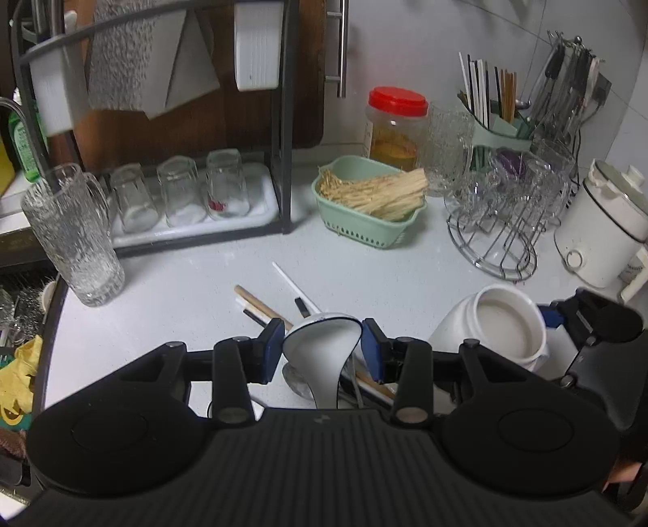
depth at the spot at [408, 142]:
0.423 meters
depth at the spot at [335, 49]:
0.351 meters
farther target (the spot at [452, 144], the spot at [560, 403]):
The spot at [452, 144]
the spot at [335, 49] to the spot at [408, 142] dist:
0.174 meters
